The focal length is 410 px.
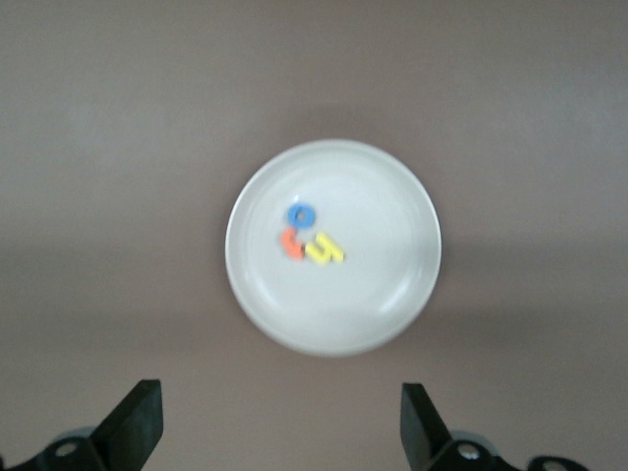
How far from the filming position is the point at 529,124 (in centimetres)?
37.7

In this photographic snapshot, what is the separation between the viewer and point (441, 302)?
0.40 meters

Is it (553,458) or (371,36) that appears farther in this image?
(371,36)

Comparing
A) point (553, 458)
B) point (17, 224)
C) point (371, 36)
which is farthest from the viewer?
point (17, 224)

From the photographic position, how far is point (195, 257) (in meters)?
0.40

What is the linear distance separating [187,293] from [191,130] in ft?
0.52

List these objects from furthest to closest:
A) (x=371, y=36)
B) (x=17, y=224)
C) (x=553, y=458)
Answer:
(x=17, y=224), (x=371, y=36), (x=553, y=458)

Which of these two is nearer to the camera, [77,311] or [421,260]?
[421,260]

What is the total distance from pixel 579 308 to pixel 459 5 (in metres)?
0.31

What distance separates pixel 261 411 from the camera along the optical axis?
1.382 feet

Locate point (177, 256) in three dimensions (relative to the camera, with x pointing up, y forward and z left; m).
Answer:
(-0.020, 0.403, 0.136)

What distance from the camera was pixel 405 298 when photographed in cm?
38.7

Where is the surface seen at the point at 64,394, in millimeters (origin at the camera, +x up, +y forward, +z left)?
(-170, 426, 266)

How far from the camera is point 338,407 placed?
0.42 metres

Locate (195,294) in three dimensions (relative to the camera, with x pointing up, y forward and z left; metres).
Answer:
(-0.060, 0.408, 0.120)

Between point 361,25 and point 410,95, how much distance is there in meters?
0.08

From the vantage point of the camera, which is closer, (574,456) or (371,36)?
(371,36)

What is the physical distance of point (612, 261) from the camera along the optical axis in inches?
15.36

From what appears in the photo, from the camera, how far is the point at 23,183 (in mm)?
396

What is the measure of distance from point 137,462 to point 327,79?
337 millimetres

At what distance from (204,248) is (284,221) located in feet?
0.28

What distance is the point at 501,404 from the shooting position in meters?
0.41

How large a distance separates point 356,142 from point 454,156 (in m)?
0.09
